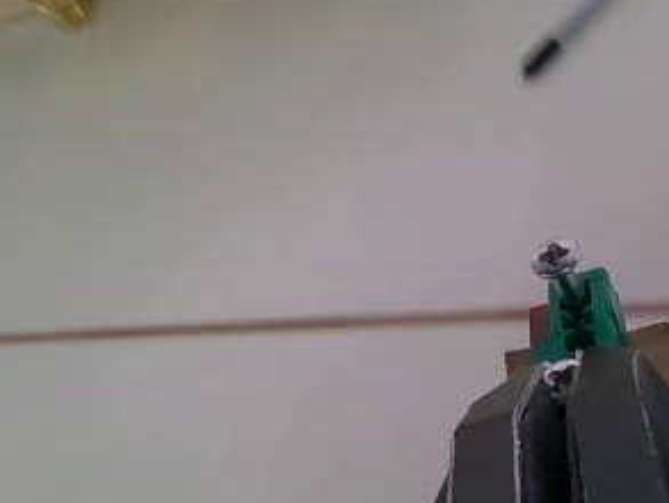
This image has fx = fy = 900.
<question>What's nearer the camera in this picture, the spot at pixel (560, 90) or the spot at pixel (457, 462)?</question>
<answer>spot at pixel (457, 462)</answer>
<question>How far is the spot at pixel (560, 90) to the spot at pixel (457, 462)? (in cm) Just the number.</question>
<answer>15.7</answer>
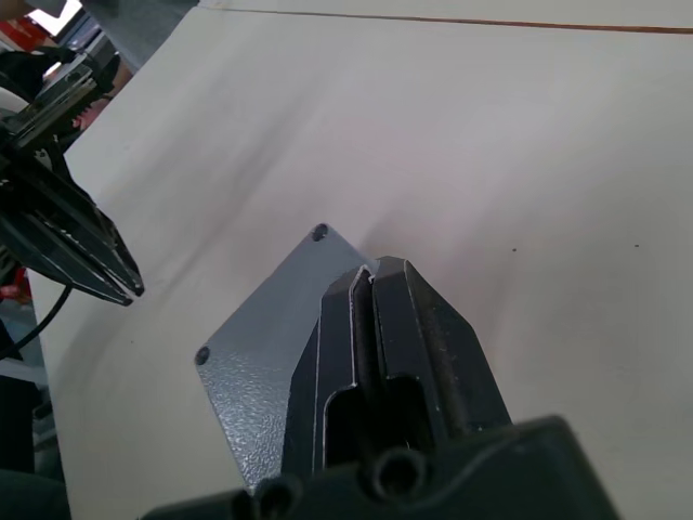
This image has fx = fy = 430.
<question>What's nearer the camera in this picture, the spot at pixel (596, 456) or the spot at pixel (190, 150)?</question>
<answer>spot at pixel (596, 456)</answer>
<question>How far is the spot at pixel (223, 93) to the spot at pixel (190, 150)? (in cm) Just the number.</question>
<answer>5.8</answer>
